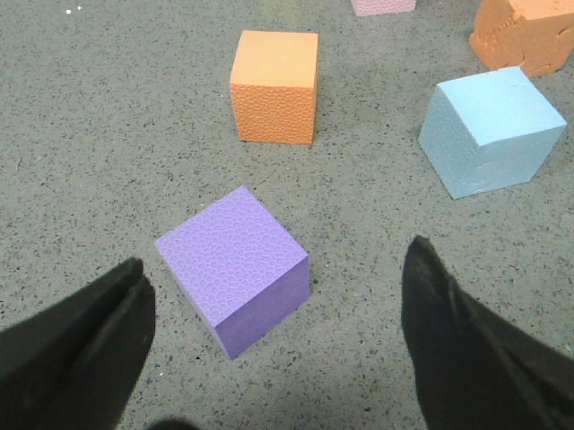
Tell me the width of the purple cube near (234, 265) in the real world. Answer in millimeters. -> It's about 61 mm across.
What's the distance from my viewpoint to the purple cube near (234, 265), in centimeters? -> It's about 22.6 cm away.
